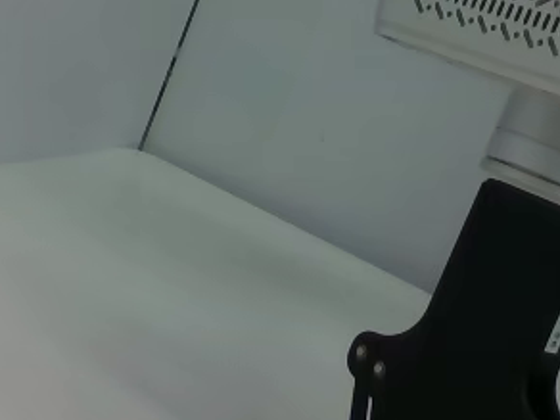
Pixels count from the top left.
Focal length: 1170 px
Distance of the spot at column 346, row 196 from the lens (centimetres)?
It's 90.7 centimetres away.
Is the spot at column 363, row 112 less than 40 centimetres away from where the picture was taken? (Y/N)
N
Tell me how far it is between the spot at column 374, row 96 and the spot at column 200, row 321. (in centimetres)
~31.0 centimetres
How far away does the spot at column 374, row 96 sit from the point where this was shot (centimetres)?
I'd estimate 89.0 centimetres.
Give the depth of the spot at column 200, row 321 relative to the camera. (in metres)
About 0.643 metres.
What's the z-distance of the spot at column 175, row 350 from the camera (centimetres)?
That's 59.6 centimetres.
